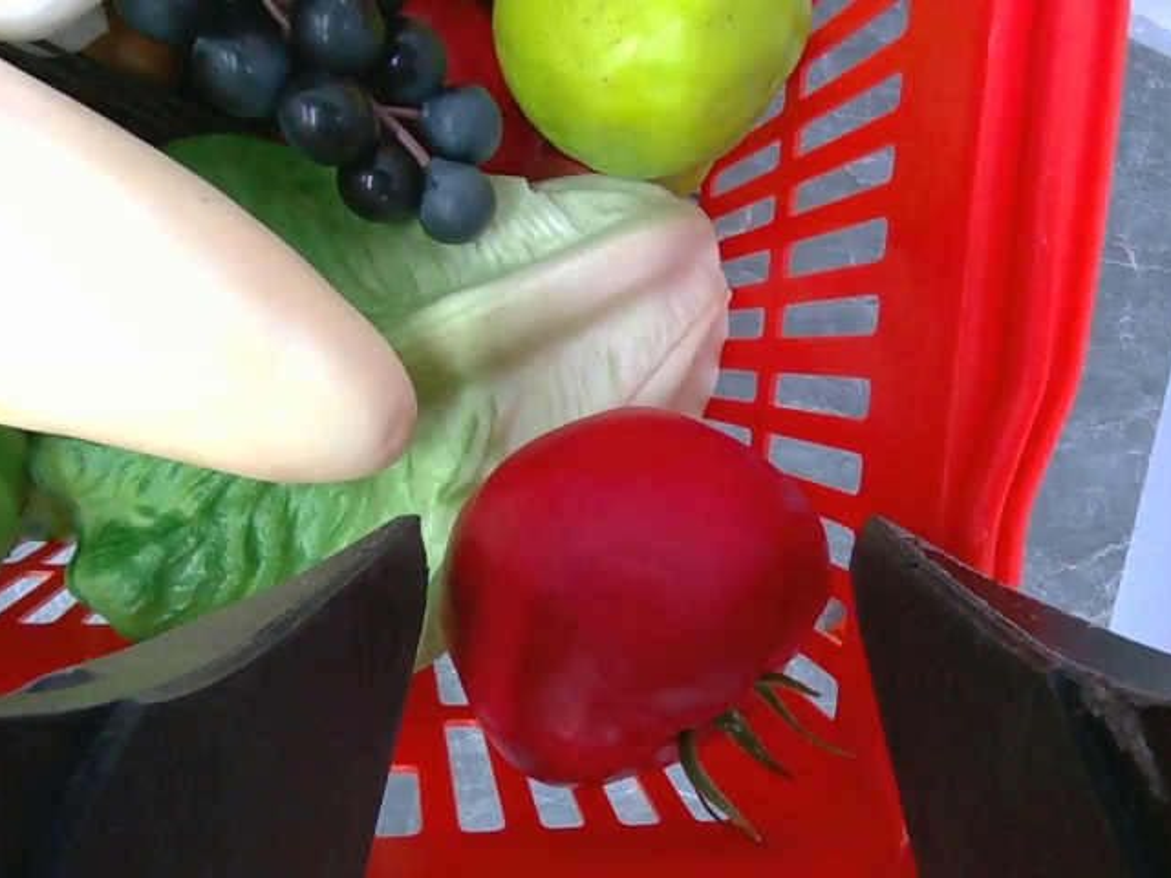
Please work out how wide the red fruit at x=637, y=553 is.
74 millimeters
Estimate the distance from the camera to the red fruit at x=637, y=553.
137 millimeters
